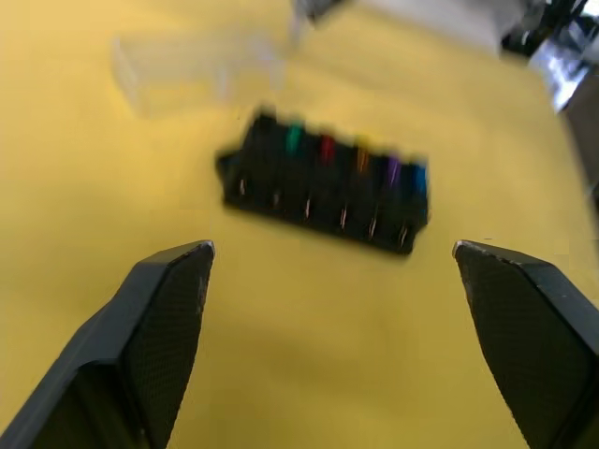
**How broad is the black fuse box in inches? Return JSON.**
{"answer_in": 2.1}

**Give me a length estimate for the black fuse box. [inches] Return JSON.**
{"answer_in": 4.8}

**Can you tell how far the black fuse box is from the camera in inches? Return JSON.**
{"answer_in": 7.9}

